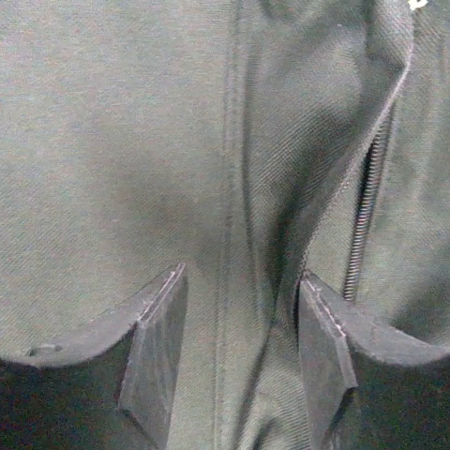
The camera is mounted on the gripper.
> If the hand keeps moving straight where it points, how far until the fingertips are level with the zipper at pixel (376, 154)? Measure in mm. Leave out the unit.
26
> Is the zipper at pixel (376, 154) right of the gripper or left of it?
right
